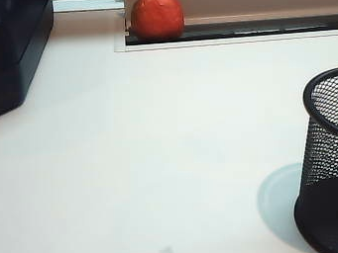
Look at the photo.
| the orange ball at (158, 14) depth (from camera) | 56.7 cm |
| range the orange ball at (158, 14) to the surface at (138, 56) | 6.7 cm |
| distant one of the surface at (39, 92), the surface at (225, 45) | the surface at (225, 45) |
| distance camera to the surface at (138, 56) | 54.4 cm |
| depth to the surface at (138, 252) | 29.8 cm |
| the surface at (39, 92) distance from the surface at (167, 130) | 15.8 cm |
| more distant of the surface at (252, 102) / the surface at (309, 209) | the surface at (252, 102) |
